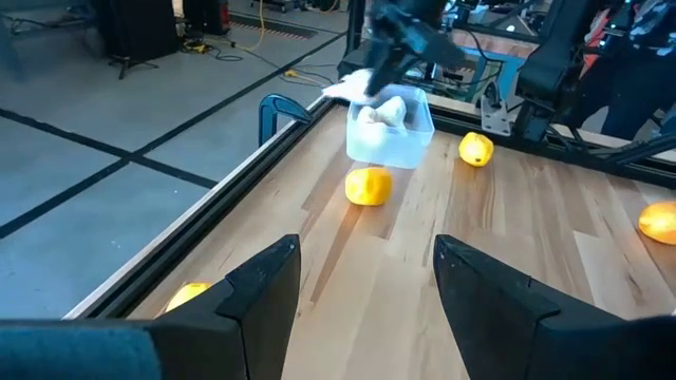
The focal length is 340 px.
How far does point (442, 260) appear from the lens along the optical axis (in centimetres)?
9.8

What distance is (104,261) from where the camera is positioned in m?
1.347

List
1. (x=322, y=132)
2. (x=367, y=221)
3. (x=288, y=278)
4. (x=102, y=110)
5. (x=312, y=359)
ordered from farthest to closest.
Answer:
(x=102, y=110), (x=322, y=132), (x=367, y=221), (x=312, y=359), (x=288, y=278)

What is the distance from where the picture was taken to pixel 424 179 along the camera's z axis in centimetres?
50.3

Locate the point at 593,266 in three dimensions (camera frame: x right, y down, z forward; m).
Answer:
(0.297, 0.087, 0.397)

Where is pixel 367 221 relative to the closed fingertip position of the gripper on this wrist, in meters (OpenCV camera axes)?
(0.022, 0.015, 0.305)

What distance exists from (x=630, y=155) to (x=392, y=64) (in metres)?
0.466

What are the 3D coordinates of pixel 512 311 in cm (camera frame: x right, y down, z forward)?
(3.4, 2.3, 6.6)

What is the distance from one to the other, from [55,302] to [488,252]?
1.448m

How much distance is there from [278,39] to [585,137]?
4.017 m

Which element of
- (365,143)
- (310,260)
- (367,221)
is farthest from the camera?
(365,143)

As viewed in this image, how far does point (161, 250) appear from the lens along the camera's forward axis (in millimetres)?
324

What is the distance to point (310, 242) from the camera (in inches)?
14.82

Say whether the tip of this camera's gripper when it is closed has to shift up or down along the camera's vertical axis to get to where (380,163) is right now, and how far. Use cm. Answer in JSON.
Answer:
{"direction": "up", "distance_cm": 6.4}

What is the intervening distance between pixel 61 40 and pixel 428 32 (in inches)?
148.97

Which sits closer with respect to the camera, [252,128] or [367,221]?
[367,221]

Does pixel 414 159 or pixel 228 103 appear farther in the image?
pixel 228 103

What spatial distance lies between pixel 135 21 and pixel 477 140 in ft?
11.348

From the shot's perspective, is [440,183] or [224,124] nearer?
[440,183]

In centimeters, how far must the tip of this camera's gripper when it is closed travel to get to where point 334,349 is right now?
20.6

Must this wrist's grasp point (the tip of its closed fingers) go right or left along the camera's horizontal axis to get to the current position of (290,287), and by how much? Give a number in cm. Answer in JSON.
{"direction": "left", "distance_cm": 2.3}

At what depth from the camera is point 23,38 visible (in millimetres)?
2671

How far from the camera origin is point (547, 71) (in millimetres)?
533

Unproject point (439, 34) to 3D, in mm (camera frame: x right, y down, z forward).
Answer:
(90, -142, 305)

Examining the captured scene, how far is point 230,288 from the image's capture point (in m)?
0.069

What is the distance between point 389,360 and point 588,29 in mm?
540

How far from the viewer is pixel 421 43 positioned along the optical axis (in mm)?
306
